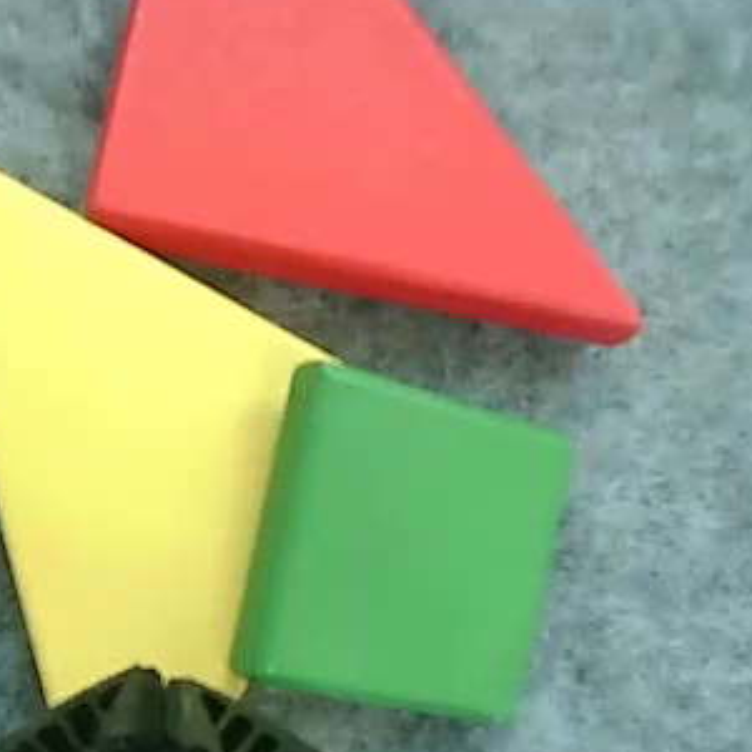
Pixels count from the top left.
Prompt: Would you say the green square is wider than 2 cm? Answer yes or no.
Response: yes

Prompt: How long would a straight line from the red triangle at <309, 99> to the green square at <407, 545> be? I need it in centimetres. A rough figure will do.
Response: 6 cm

